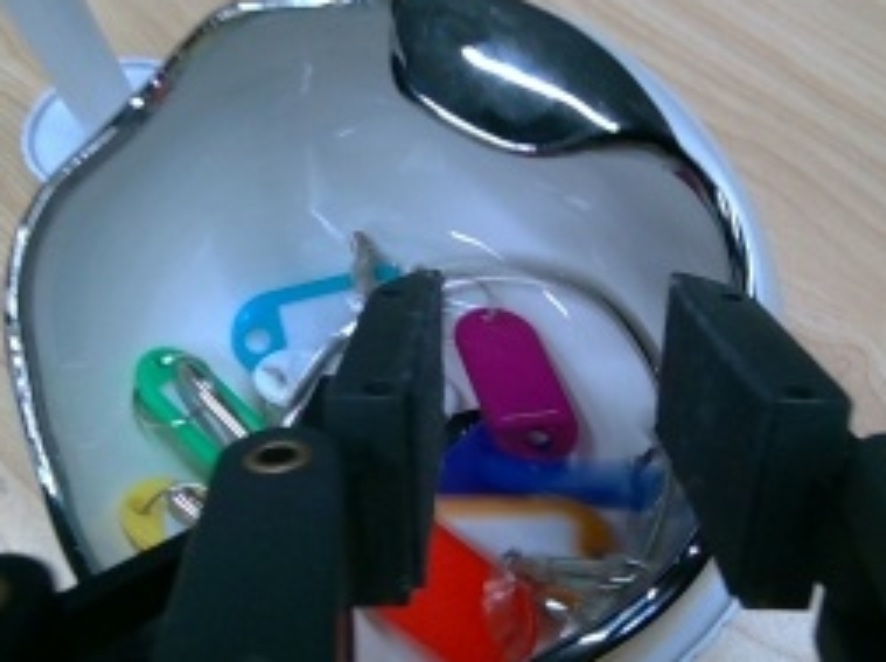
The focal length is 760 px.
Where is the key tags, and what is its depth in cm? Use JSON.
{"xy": [513, 383], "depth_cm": 17.1}
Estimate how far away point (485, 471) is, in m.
0.167
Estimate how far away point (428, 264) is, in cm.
18.0
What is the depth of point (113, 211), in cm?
14.8
